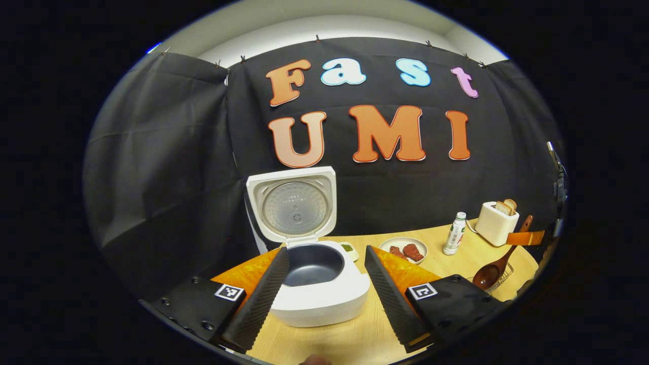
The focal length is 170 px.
**Quick one: depth of the spot at pixel <206, 257> in centimetres?**
58.4 centimetres, roughly.

**Please determine how far apart the spot at pixel <206, 257> and the spot at pixel <450, 198> are. Give it in centimetres.**
Estimated: 128.3 centimetres.

**Compared with the spot at pixel <253, 118>, is the spot at pixel <450, 198> closer to the camera? (Y/N)**
Y

**Is it the case that the spot at pixel <242, 279> is closer to the camera than the spot at pixel <365, 221>? (Y/N)**
Y

**Camera distance of the spot at pixel <201, 190> in centimetres?**
Looks like 64.4 centimetres.

**Quick one: depth of the spot at pixel <218, 242> in centimetres?**
I'd say 69.4 centimetres.

